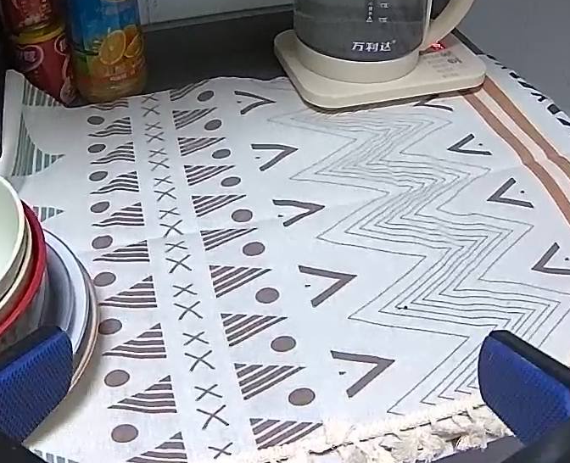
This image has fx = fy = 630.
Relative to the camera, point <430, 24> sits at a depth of twenty-seven inches.
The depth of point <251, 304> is eighteen inches.
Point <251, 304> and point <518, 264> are nine inches apart.
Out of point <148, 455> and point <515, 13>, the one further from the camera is point <515, 13>.
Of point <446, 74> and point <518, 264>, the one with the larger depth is point <446, 74>.
